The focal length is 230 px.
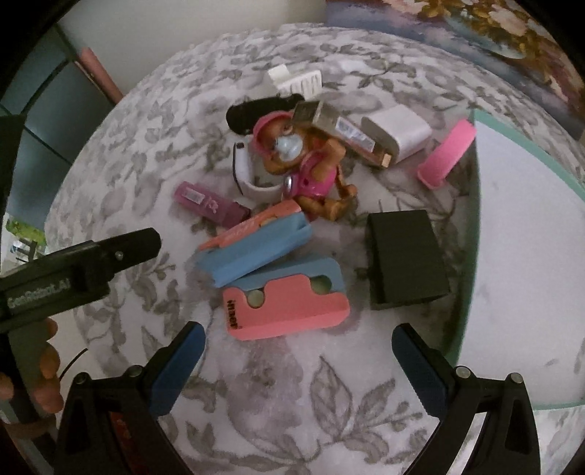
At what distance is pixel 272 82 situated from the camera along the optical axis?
0.19m

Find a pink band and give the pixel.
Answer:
[448, 154]

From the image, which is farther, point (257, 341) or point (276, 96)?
point (276, 96)

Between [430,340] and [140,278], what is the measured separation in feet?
0.75

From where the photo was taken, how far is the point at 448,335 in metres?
0.11

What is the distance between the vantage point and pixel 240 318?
4.69 inches

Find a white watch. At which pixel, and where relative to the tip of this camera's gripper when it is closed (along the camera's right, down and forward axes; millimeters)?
(244, 171), offset (-35, -93, 9)

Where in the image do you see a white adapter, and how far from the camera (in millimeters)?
[398,133], 129 millimeters

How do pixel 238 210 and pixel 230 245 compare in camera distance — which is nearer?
pixel 230 245

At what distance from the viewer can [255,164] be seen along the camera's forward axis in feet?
0.56

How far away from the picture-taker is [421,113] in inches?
6.36

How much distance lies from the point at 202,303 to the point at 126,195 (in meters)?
0.18

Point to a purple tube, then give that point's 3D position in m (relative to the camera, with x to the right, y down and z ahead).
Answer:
[210,204], at (-0.065, -0.039, 0.156)

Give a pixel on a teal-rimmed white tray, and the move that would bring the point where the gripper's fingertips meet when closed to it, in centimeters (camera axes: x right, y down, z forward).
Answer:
(475,204), offset (11.3, -7.0, -2.2)

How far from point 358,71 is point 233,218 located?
234 millimetres

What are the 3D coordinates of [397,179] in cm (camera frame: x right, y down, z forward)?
(7.4, -5.7, 14.7)

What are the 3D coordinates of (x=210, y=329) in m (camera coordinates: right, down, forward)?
(-0.058, 0.049, 0.140)

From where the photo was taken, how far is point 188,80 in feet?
0.88

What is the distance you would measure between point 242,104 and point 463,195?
19.6 centimetres

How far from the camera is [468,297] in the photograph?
0.300 ft

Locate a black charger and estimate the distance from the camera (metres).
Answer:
(406,260), 0.105 metres

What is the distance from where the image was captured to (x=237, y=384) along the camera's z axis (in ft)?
0.41

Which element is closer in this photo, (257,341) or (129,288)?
(257,341)
